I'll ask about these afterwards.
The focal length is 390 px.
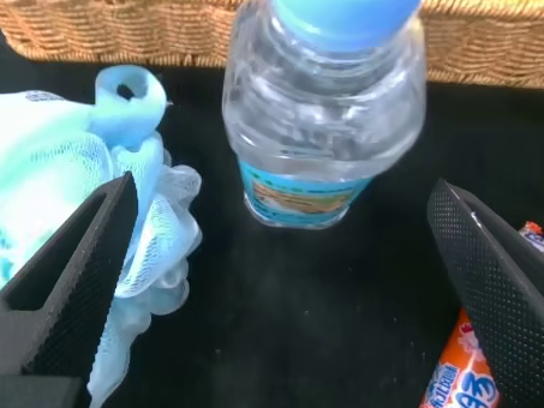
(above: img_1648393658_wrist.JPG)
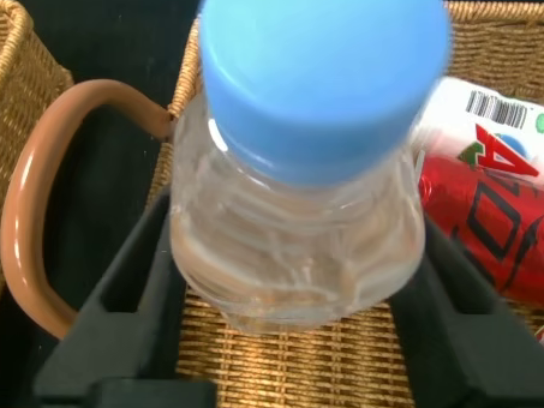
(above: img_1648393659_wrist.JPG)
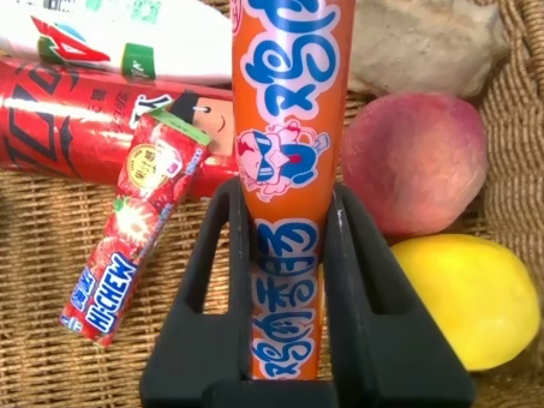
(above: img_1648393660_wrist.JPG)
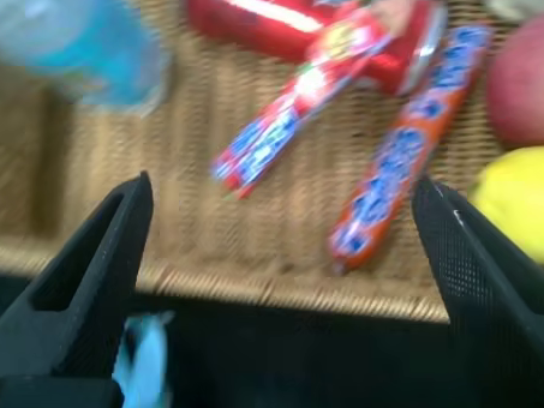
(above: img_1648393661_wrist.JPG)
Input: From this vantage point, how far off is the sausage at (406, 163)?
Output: 23.3 cm or so.
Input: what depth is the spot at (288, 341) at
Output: Maybe 25.9 cm.
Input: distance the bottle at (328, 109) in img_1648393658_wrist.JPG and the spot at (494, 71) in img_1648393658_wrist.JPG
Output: Estimated: 18.5 cm.
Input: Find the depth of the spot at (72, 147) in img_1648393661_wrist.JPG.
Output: Approximately 27.7 cm.
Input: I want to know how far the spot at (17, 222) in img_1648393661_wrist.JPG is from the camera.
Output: That's 25.6 cm.
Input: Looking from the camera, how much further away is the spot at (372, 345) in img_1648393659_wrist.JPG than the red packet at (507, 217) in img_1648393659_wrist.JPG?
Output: The spot at (372, 345) in img_1648393659_wrist.JPG sits 3.2 cm further back.
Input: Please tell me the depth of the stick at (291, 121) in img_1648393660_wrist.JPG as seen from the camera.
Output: The camera is 9.5 cm from the stick at (291, 121) in img_1648393660_wrist.JPG.
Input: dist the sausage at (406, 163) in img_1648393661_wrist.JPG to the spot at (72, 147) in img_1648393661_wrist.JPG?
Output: The distance is about 22.9 cm.
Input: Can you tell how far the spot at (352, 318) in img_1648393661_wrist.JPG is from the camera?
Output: Maybe 25.9 cm.
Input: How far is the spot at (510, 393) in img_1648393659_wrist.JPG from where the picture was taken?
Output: Approximately 7.5 cm.
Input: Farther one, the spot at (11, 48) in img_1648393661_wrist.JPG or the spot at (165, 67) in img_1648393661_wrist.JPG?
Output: The spot at (165, 67) in img_1648393661_wrist.JPG, I'd say.
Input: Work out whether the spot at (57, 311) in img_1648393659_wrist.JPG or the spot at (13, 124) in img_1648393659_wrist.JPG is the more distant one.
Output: Farther: the spot at (13, 124) in img_1648393659_wrist.JPG
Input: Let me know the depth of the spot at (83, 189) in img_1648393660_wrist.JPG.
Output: The depth is 22.9 cm.
